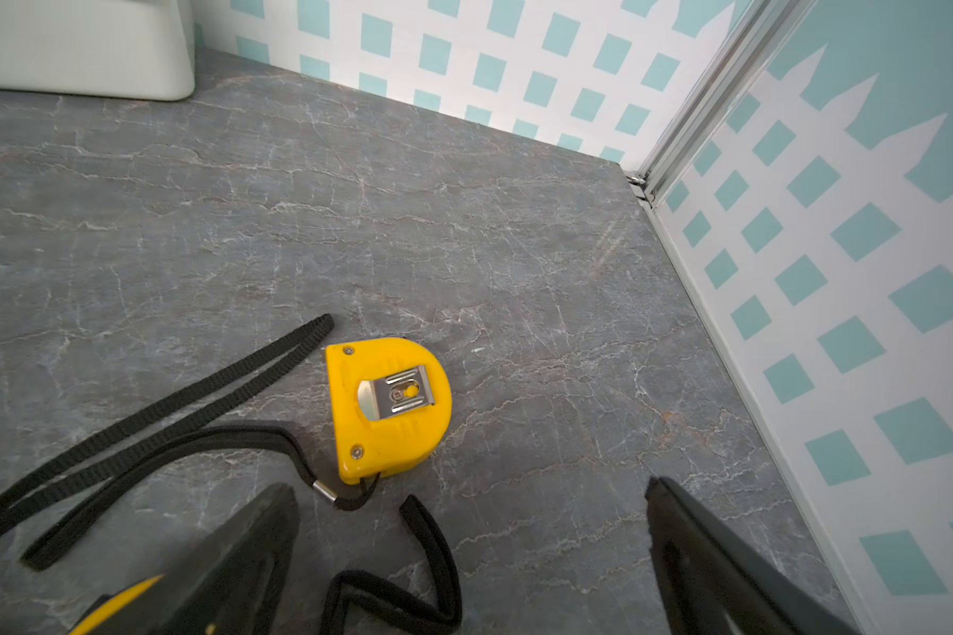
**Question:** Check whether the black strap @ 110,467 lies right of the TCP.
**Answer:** No

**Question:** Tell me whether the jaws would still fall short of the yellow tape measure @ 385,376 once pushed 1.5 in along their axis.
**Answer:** Yes

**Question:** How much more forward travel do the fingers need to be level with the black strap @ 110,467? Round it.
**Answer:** Roughly 3 cm ahead of the tips.

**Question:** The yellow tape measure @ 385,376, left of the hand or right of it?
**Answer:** That's left.

